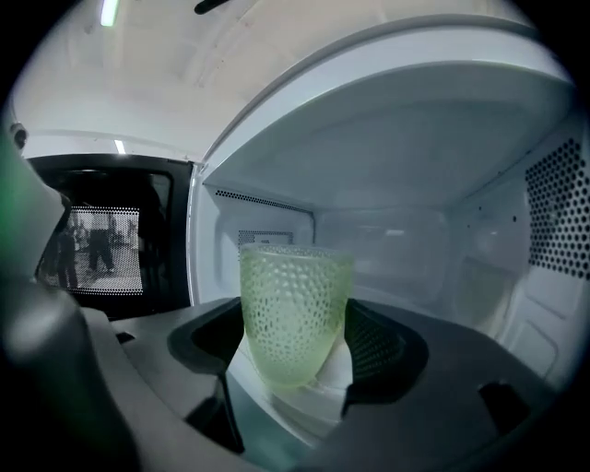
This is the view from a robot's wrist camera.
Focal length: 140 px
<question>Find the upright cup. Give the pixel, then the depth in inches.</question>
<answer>x=295, y=314, 2.5 in</answer>
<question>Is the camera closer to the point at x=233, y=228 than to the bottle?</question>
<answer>no bottle in this image</answer>
